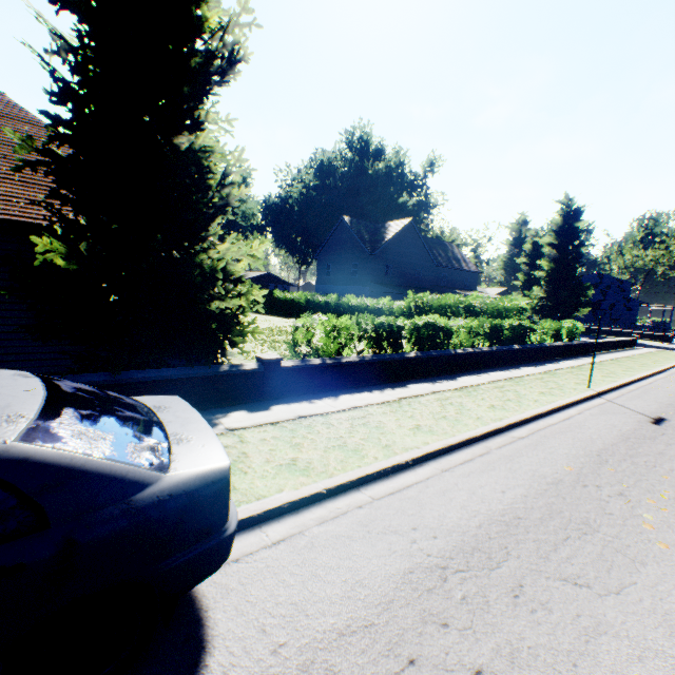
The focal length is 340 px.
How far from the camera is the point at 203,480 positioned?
2285 mm

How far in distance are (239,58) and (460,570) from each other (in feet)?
30.2

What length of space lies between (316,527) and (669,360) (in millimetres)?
24524

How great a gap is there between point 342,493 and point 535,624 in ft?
7.10

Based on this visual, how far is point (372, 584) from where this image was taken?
2857mm

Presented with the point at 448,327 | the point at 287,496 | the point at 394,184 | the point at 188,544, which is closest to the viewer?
the point at 188,544

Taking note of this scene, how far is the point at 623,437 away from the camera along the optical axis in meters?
6.75

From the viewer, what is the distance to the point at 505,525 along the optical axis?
3750mm

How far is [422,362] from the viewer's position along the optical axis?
33.9ft

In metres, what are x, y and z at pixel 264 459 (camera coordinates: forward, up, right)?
(4.61, -1.66, -1.00)

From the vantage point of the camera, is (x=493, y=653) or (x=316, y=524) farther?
(x=316, y=524)

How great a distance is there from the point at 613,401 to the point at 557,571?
8595mm

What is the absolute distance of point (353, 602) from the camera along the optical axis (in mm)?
2676

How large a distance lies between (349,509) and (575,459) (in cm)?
417

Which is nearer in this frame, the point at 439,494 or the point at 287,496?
the point at 287,496

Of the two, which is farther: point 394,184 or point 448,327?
point 394,184

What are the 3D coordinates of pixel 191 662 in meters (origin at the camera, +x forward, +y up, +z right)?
(2.17, -2.09, -0.94)

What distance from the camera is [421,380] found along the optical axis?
991cm

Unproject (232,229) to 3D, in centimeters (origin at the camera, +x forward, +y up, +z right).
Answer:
(6812, 2182, -2118)

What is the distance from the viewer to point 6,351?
768 cm

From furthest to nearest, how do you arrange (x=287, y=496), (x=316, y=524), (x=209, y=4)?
(x=209, y=4), (x=287, y=496), (x=316, y=524)

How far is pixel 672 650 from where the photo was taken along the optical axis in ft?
8.09

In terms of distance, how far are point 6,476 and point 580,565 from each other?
4.52 m
